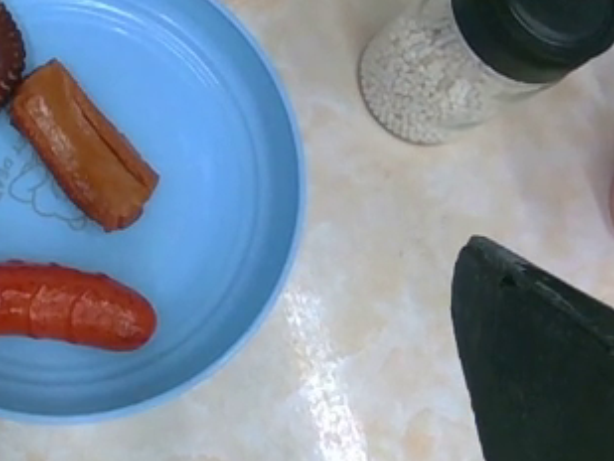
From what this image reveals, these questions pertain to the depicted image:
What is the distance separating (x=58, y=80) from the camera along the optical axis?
1.109 feet

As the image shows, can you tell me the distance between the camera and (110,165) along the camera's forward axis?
0.343m

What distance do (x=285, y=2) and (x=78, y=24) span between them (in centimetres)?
10.4

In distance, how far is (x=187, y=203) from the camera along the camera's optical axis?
1.212 feet

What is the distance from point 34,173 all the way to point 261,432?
14.3 centimetres

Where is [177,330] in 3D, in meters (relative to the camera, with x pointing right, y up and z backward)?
(-0.054, -0.041, -0.354)

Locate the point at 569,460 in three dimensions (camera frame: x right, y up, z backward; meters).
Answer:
(0.031, -0.027, -0.111)

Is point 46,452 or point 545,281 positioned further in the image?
point 46,452

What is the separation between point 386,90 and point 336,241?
0.073m

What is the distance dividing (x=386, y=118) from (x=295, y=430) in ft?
0.484

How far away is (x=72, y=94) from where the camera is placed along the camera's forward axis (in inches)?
13.45

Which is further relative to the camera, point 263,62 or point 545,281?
point 263,62

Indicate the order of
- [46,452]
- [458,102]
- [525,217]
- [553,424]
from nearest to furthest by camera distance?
[553,424]
[46,452]
[458,102]
[525,217]

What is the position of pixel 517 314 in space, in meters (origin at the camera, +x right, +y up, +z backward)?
(0.029, -0.011, -0.125)

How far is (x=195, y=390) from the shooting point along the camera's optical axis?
14.21 inches

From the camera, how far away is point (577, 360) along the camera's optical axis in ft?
0.350

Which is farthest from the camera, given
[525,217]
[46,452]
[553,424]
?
[525,217]

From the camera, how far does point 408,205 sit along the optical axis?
0.415m

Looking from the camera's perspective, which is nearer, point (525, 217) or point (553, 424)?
point (553, 424)

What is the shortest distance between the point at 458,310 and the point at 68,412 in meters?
0.208

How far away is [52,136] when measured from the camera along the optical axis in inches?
13.16

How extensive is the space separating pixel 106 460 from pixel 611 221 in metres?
0.275

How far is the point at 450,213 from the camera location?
42.3 cm
